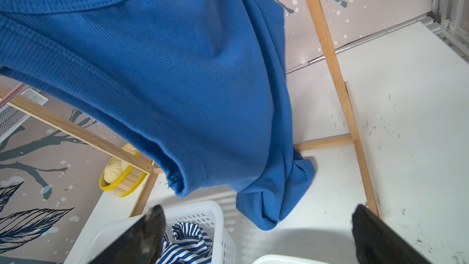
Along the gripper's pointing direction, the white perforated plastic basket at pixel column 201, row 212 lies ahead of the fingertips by 14.7cm.
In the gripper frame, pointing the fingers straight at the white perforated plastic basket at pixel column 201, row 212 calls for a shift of 9.6cm left and 20.4cm down.
